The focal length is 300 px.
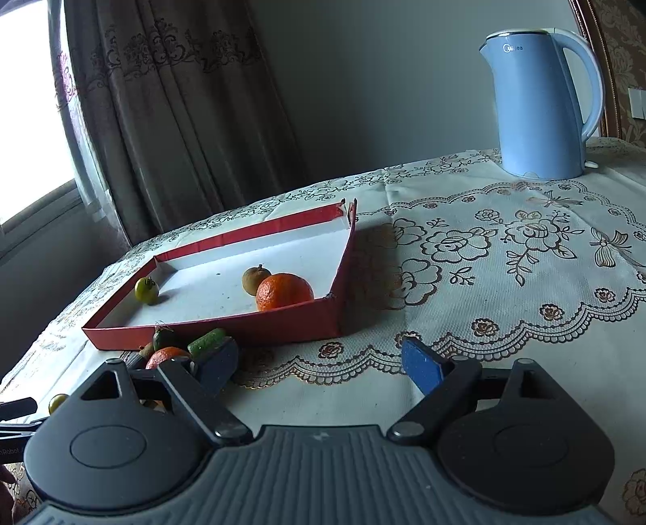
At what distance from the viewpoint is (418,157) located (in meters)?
1.02

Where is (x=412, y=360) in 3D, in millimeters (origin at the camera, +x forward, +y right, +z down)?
(118, 38, 38)

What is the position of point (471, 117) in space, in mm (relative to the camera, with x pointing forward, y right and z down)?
(820, 503, -502)

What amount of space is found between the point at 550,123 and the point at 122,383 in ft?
1.63

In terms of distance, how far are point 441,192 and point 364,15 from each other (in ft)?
2.99

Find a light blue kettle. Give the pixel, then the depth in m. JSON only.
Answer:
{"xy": [540, 105], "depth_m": 0.287}

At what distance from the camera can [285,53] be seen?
104.4 centimetres

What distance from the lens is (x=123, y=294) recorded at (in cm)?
35.0

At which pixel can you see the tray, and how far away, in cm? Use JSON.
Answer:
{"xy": [242, 329], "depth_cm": 20.9}

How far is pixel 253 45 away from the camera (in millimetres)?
1048

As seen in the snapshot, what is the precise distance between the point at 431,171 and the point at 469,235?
25.6 cm

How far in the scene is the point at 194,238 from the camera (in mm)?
548

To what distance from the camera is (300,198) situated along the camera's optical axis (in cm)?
55.0

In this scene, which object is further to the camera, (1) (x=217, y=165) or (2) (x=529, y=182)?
(1) (x=217, y=165)

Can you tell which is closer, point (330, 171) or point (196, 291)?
point (196, 291)

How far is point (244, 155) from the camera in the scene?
1112 mm

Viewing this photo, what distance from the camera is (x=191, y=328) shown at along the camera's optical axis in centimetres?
21.4

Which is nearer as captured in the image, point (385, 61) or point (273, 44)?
point (385, 61)

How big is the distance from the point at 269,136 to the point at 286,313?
1.18 meters
